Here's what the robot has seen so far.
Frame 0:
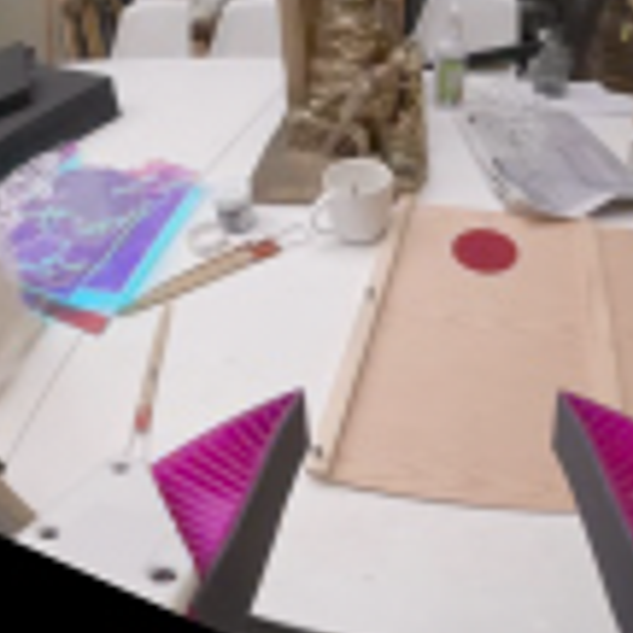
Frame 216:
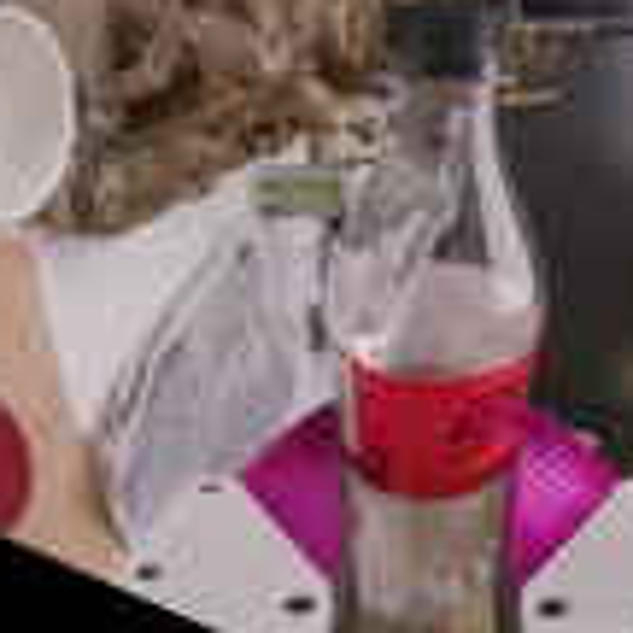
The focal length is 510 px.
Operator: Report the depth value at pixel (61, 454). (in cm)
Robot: approximately 31.2 centimeters
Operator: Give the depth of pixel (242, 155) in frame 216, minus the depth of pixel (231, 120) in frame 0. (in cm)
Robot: -52.8 centimeters
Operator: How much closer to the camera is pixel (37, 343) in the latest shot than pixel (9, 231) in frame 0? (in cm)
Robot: 42.3 centimeters
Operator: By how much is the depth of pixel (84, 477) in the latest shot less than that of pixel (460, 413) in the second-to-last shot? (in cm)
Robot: 16.2 centimeters
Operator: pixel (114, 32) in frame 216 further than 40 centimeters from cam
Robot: no
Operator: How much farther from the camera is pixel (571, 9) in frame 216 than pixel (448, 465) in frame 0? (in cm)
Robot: 117.6 centimeters
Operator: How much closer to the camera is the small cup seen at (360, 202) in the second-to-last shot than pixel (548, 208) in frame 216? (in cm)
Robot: 145.8 centimeters
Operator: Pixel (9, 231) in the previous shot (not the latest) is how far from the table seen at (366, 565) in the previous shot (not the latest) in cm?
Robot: approximately 71.0 centimeters
